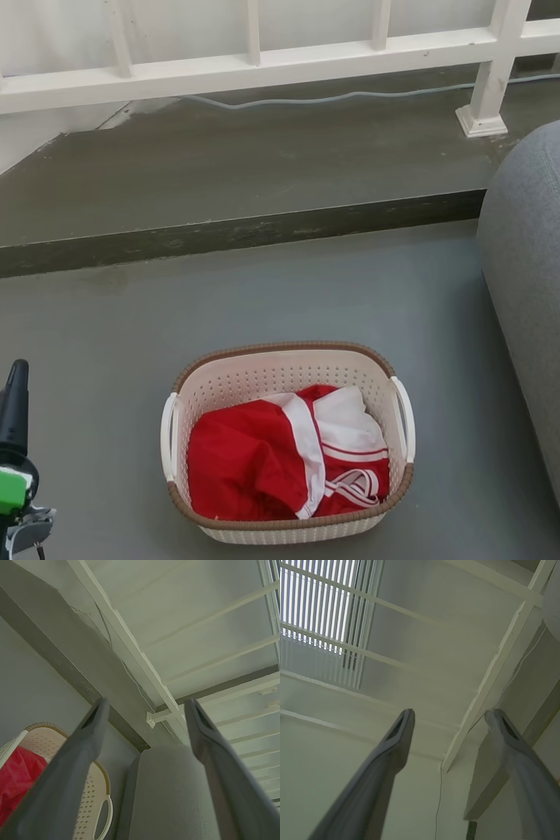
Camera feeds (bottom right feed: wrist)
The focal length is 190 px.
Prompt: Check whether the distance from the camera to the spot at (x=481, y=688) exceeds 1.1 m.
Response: No

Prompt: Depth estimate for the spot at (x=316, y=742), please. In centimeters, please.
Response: Around 95 cm

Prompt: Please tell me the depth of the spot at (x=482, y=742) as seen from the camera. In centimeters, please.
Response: Around 104 cm

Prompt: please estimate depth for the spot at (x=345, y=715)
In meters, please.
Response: Around 1.00 m

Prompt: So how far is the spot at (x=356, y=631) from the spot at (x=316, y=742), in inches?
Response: Around 22 in

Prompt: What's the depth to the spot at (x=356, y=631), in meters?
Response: Around 0.86 m

